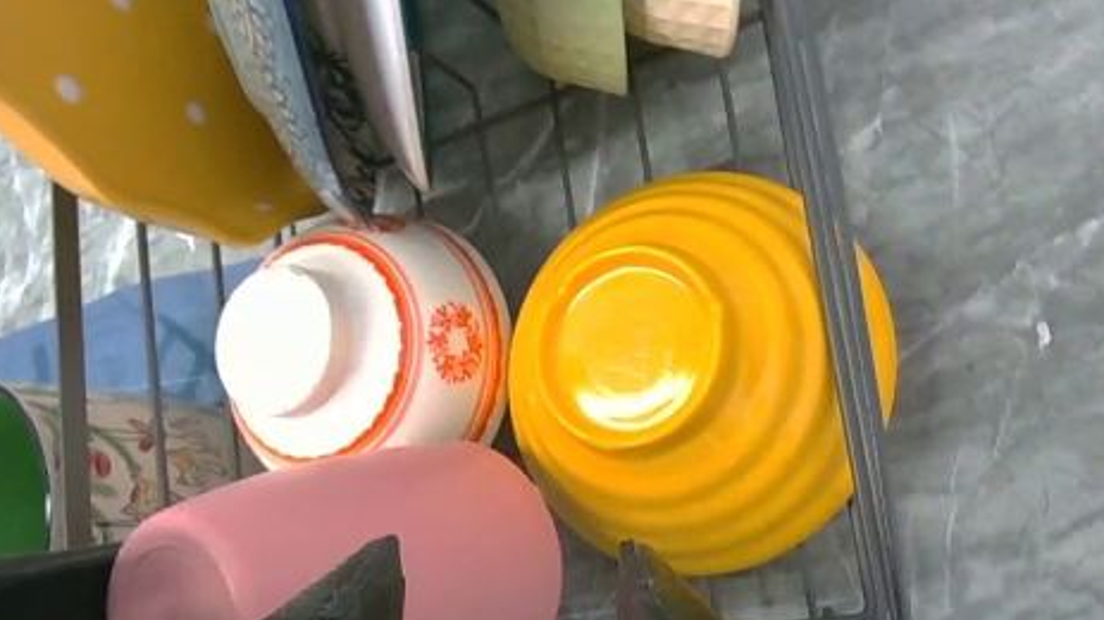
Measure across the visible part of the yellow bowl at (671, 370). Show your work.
Real size ≈ 11.8 cm
Edges: (637, 191), (703, 574)
Apparent size = √((703 - 637)² + (574 - 191)²) = 389 px
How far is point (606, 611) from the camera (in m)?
0.334
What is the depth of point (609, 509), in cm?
27.8
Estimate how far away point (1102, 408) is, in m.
0.266
